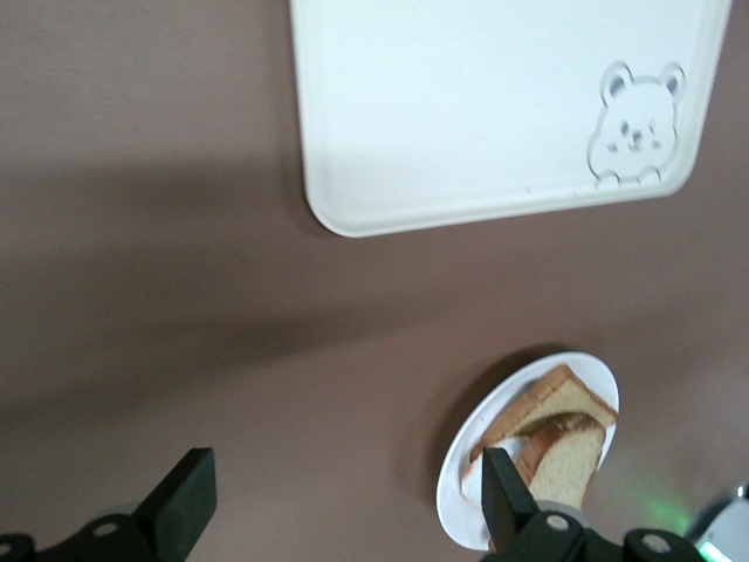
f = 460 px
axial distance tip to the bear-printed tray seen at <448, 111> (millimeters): 167
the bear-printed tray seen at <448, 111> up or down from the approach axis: up
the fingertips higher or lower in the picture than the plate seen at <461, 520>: higher
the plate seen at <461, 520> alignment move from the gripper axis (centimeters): 9.2 right / 19.3 down
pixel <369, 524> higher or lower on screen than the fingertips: lower
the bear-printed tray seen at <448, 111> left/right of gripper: right
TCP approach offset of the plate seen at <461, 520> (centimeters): 26.4
